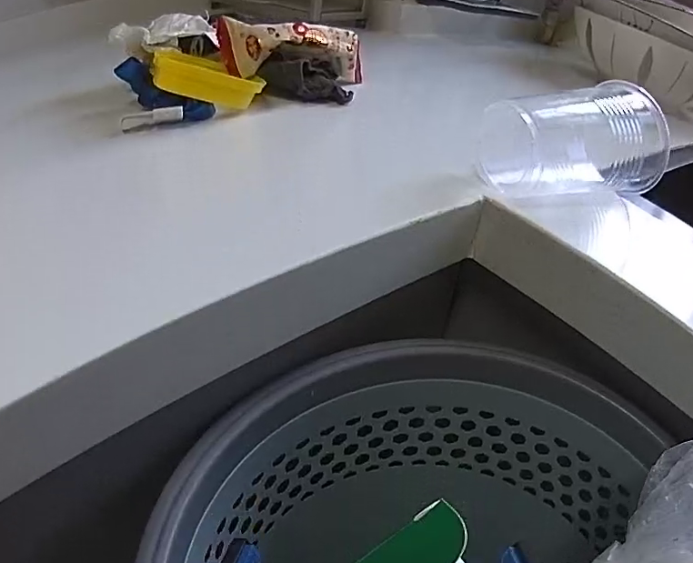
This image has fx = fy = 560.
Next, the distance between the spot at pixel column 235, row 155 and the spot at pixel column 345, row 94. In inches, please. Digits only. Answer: 5
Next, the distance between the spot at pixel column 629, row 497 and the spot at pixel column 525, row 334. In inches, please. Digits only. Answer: 4
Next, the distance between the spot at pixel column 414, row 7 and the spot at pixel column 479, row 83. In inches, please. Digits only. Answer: 8
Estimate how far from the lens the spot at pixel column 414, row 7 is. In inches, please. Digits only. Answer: 24
